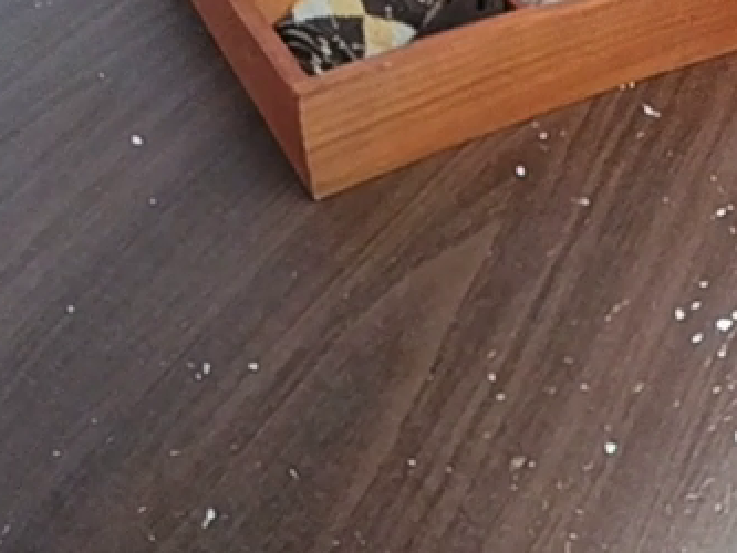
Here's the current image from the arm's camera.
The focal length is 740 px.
Operator: Can you measure the spot at pixel [40, 346] to the spot at pixel [627, 529] in inches?
Robot: 7.7
Operator: In this image, which is closer: the spot at pixel [627, 529] or the spot at pixel [40, 346]?
Robot: spot at pixel [627, 529]
Operator: How far away from the viewer does the spot at pixel [291, 87] sit in inches?
Robot: 8.9
